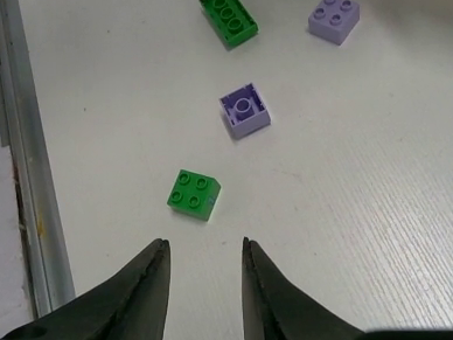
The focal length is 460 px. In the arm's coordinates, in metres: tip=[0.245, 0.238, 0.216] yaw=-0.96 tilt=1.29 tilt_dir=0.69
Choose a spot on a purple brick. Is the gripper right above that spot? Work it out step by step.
Purple brick: pixel (334, 18)
Spot straight below the gripper: (285, 326)
Gap right in the picture: about 0.057 m
Gap up in the picture: about 0.247 m
Picture right, in the arm's axes = (cos(yaw), sin(yaw)) = (cos(-0.96), sin(-0.96)) = (0.574, -0.819)
Picture up, in the arm's axes = (-sin(yaw), cos(yaw)) = (0.819, 0.574)
Move = gap right * picture right + gap up * picture up = 0.057 * (0.574, -0.819) + 0.247 * (0.819, 0.574) = (0.235, 0.095) m
Goal = tip + move = (0.245, 0.238) + (0.235, 0.095) = (0.480, 0.333) m
Length of the move = sqrt(0.235^2 + 0.095^2) = 0.253 m
Lined up (within 0.02 m)? 0.253 >= 0.02, so no
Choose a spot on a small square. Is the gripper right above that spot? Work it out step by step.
Small square: pixel (194, 195)
Spot straight below the gripper: (285, 326)
Gap right in the picture: about -0.064 m
Gap up in the picture: about 0.099 m
Picture right, in the arm's axes = (cos(yaw), sin(yaw)) = (cos(-0.96), sin(-0.96)) = (0.574, -0.819)
Picture up, in the arm's axes = (-sin(yaw), cos(yaw)) = (0.819, 0.574)
Move = gap right * picture right + gap up * picture up = -0.064 * (0.574, -0.819) + 0.099 * (0.819, 0.574) = (0.044, 0.109) m
Goal = tip + move = (0.245, 0.238) + (0.044, 0.109) = (0.289, 0.347) m
Length of the move = sqrt(0.044^2 + 0.109^2) = 0.118 m
Lined up (within 0.02 m)? 0.118 >= 0.02, so no
